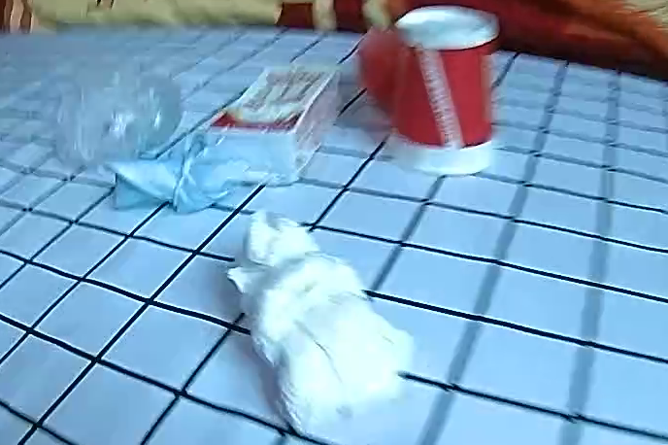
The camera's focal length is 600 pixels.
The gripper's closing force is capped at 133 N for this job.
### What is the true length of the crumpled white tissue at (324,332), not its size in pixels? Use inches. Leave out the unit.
3.0

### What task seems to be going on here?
Possibly tidying up or sorting items

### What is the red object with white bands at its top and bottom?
It looks like a red and white cup.

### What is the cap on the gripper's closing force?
133 N

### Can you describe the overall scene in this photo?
Several household items sit on a white cloth with a dark grid pattern. A crumpled white bundle lies in front, with a crumpled light blue item, a clear plastic item, a small box and a red and white cup behind it. A colourful patterned fabric is visible at the back.

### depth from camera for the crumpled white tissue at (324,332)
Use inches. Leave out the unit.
7.7

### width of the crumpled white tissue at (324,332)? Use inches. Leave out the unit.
1.7

